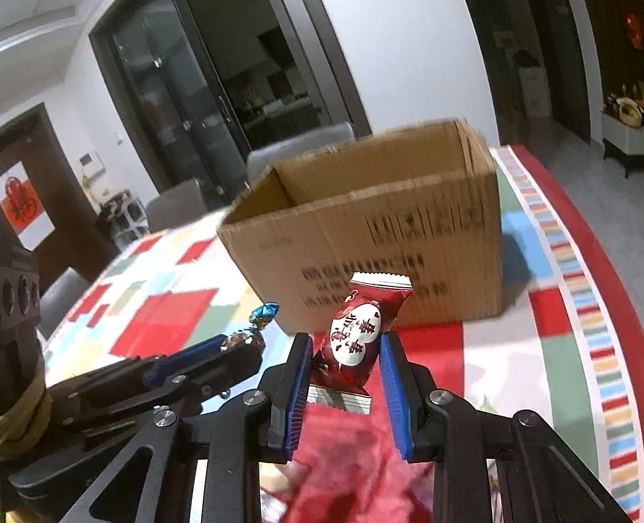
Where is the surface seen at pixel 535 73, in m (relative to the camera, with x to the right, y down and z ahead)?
(2.221, -2.025, 2.122)

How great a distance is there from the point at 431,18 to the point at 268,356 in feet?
4.444

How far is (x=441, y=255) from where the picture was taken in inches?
8.33

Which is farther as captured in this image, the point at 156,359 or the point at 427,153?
the point at 427,153

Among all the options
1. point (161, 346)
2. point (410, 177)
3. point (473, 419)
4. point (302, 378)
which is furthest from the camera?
point (161, 346)

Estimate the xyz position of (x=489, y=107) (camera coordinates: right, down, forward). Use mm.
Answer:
(738, -697, 1064)

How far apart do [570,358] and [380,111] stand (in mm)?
1324

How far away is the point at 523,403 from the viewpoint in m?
0.173

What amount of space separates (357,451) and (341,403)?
0.127 meters

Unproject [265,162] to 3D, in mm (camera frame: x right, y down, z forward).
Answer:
(-167, -285, 830)

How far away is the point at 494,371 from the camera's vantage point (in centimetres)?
20.7

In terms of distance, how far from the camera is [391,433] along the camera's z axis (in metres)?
0.206

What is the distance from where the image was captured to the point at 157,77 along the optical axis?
1469mm

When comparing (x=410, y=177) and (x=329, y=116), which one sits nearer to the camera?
(x=410, y=177)

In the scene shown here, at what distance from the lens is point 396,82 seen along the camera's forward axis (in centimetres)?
113.1

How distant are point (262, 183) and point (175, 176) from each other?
198.7 centimetres

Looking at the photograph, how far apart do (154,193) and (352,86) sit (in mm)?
1622

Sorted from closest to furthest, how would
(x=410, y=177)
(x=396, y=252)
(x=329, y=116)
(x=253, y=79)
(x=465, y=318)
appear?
(x=396, y=252) → (x=465, y=318) → (x=410, y=177) → (x=329, y=116) → (x=253, y=79)

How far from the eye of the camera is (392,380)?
9.0 cm

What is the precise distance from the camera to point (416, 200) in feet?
0.615

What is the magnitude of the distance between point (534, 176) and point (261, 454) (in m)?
0.527

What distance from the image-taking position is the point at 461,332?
0.827 ft

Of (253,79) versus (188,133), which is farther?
(253,79)
